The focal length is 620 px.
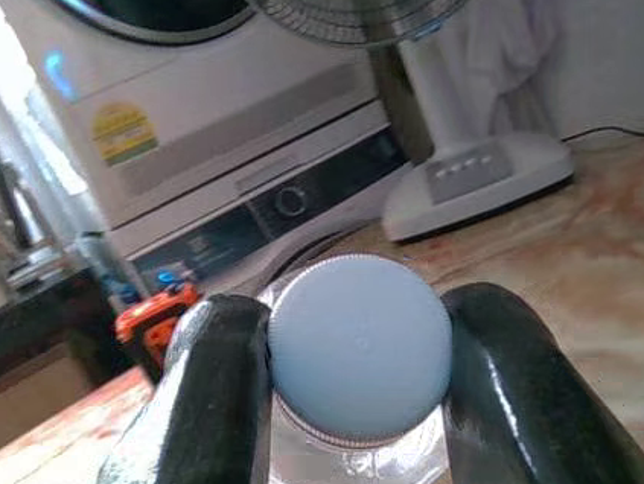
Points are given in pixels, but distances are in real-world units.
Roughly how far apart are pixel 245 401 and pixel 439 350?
30 mm

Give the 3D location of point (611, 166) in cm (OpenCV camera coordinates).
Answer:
(32.5, -8.4, 70.0)

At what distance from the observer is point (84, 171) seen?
922 mm

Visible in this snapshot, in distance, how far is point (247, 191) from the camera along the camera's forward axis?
1.019 m

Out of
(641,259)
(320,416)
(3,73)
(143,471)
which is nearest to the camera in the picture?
(143,471)

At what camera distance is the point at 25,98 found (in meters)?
1.055

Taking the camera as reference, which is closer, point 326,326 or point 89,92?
point 326,326

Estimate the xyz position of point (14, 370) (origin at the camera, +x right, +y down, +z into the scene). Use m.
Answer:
(-0.487, 0.204, 0.951)

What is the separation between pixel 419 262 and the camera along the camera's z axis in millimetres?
663

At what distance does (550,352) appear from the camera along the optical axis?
7.7 centimetres

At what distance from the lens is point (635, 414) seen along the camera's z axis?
1.011 ft

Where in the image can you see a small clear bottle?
(353,378)

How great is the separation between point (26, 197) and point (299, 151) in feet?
1.536

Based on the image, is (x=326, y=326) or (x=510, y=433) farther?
(x=326, y=326)

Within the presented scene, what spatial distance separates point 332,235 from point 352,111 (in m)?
0.243

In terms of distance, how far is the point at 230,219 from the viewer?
100.0 centimetres

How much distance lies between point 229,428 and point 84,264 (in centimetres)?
103.2

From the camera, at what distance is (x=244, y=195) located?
101.6 centimetres
